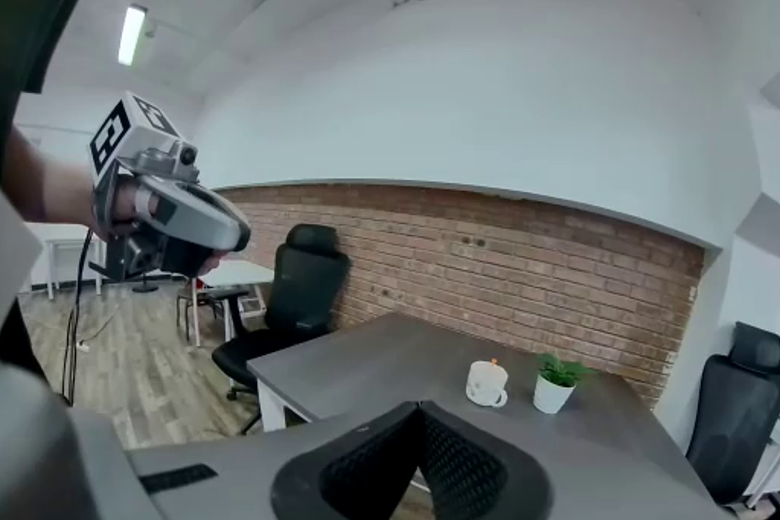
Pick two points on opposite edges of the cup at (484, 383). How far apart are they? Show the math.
Real size ≈ 9.8 cm
Edge pixels: (466, 382), (504, 385)
Size in the image = sqrt((504 - 466)^2 + (385 - 382)^2) = 38 px
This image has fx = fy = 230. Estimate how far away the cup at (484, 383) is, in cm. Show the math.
Depth = focal length * real size / size in the image = 230 * 9.8 / 38 = 59.3 cm
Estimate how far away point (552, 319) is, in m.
0.954
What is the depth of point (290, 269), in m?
1.331
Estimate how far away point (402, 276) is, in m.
1.220
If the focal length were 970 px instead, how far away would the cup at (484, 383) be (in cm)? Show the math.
Depth = focal length * real size / size in the image = 970 * 9.8 / 38 = 250.2 cm
